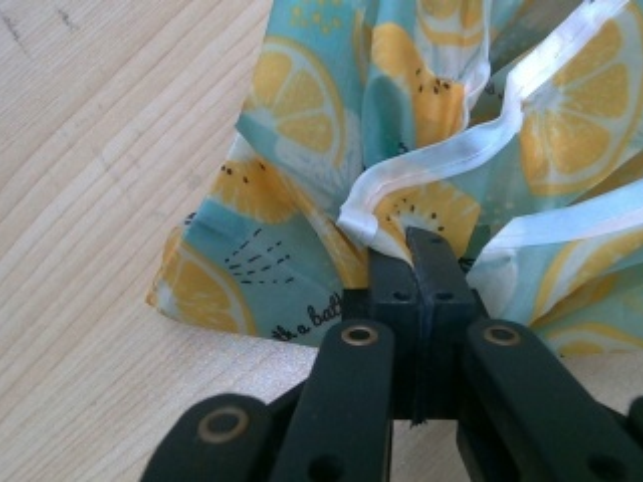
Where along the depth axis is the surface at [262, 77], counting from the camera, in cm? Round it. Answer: That's 10 centimeters.
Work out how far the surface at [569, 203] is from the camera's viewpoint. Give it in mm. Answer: Maybe 90 millimeters.
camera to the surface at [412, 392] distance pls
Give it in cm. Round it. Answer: Its depth is about 8 centimeters.
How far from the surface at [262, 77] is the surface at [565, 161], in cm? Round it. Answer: I get 7 centimeters.
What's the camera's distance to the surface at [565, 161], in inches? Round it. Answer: Estimated at 4 inches.
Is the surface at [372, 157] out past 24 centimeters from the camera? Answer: No.
